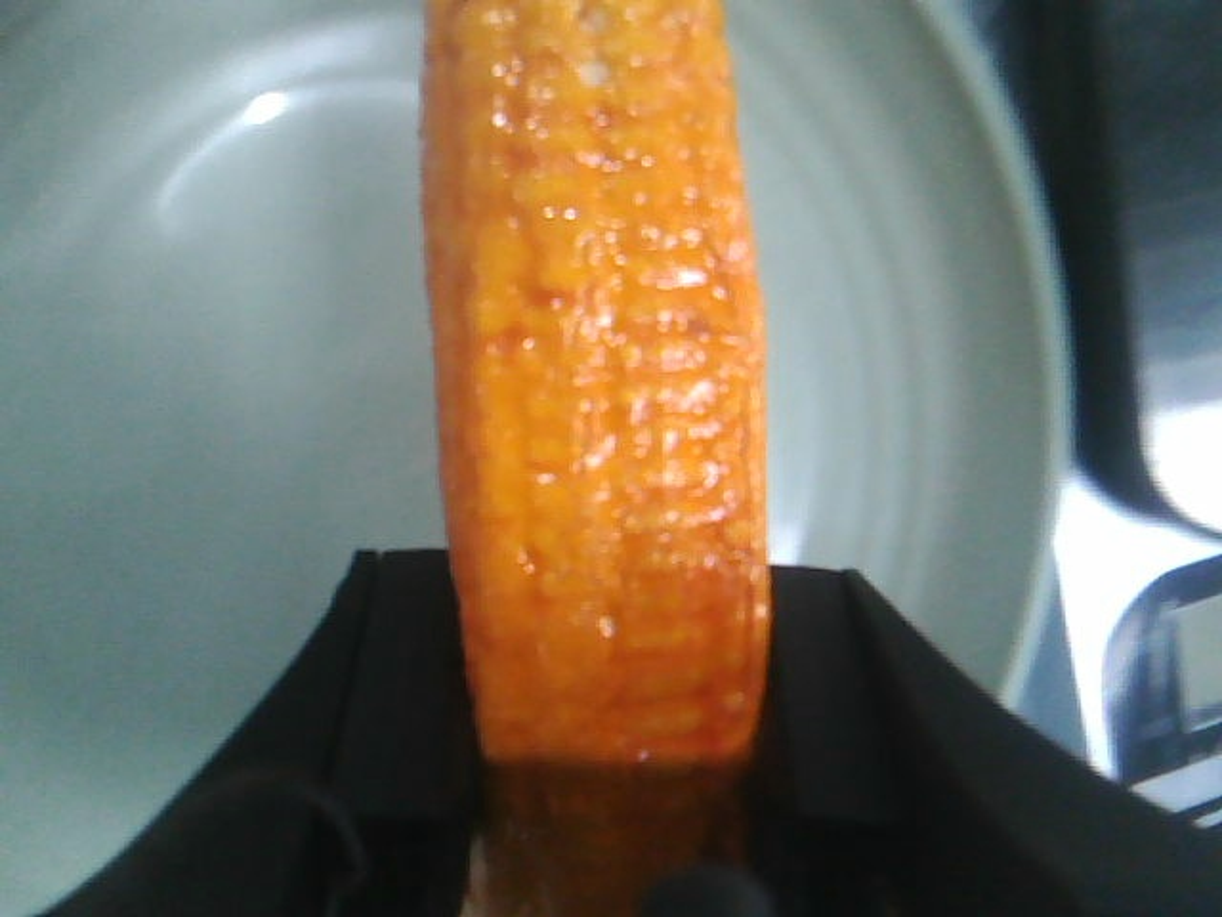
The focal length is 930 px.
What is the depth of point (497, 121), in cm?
8.2
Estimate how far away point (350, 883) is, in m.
0.077
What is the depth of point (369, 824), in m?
0.076
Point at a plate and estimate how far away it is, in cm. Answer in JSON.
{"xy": [212, 365], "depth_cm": 14.4}
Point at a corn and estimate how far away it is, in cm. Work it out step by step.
Location: (602, 383)
Edges: (442, 463), (766, 445)
Size in pixels = √((766 - 442)² + (463 - 445)²) = 324 px
Physical size ≈ 3.1 cm
Distance from the camera = focal length · physical size / size in pixels = 930 · 3.1 / 324 = 8.9 cm
